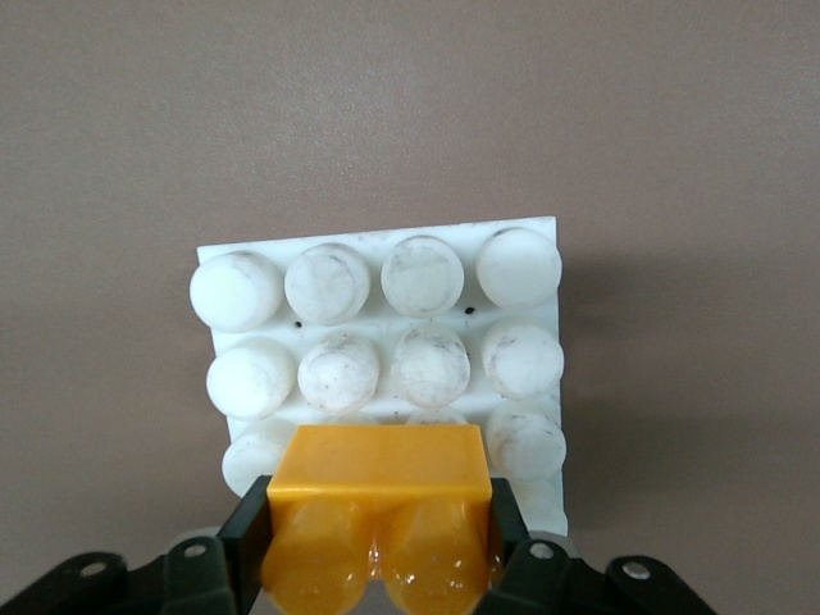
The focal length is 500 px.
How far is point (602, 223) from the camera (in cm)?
18.0
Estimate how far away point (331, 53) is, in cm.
16.9
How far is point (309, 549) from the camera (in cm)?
12.3
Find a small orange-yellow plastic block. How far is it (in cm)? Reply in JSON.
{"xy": [378, 527], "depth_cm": 13.5}
